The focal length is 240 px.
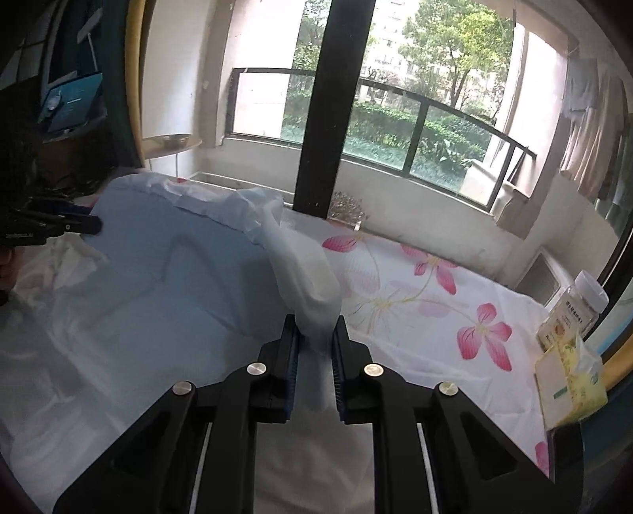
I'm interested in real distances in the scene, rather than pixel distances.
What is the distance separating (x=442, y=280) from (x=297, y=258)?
0.789ft

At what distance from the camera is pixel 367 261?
295 millimetres

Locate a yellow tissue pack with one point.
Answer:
[570,376]

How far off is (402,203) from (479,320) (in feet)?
5.00

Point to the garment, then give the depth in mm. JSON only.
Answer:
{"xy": [166, 273], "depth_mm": 183}

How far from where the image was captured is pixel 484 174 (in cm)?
142.8

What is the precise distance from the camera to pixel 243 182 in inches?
73.83

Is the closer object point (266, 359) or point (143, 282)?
point (266, 359)

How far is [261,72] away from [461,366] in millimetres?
2077

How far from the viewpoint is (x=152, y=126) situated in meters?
1.16

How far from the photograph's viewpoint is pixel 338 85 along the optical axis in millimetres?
288

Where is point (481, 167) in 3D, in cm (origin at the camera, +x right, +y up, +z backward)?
(124.8, 71.3, -140.7)

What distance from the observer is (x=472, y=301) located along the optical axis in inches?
10.16

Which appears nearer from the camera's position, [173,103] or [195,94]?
[173,103]

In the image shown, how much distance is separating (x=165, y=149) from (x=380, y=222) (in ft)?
4.79

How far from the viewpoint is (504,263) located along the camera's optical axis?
1.54 meters

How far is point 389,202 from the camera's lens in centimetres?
164.2

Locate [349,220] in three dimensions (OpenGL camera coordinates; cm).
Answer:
(22.9, 27.3, -156.4)

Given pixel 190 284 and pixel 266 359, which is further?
pixel 190 284

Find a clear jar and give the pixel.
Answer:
(574, 312)
